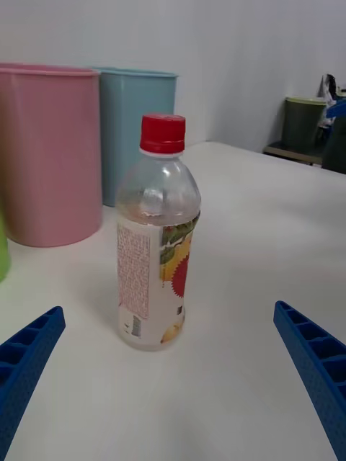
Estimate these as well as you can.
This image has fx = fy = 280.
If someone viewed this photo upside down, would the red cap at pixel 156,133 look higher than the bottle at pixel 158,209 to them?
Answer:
No
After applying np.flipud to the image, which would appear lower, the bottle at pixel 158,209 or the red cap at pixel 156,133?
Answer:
The red cap
